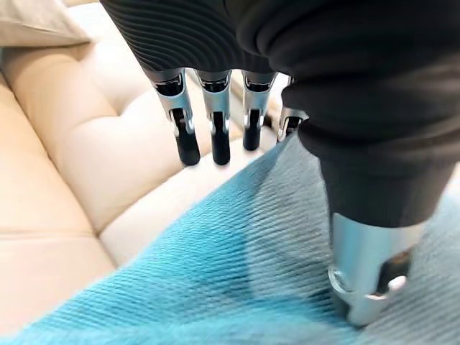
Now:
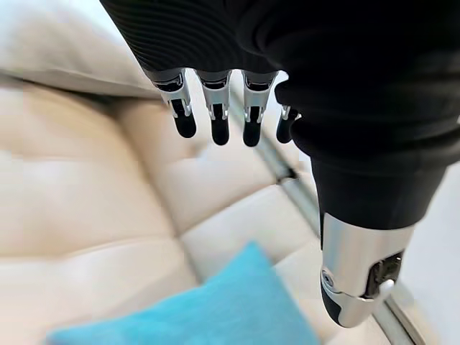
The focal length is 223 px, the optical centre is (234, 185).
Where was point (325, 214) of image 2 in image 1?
on the gripper
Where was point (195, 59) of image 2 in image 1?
on the gripper
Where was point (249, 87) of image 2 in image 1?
on the gripper
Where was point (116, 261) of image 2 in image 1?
out of view
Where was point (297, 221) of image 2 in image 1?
hidden
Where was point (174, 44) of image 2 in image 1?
on the gripper
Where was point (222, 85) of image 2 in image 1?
on the gripper
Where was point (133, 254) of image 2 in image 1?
out of view
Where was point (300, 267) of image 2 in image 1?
hidden
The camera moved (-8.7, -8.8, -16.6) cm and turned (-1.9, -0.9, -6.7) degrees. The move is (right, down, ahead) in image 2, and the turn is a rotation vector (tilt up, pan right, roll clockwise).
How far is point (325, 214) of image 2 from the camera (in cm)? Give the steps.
In image 1: it moves with the camera, so can't triangulate
Depth ≈ 6.3 cm
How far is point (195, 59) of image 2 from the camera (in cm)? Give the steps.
In image 1: it moves with the camera, so can't triangulate
Depth ≈ 8.5 cm
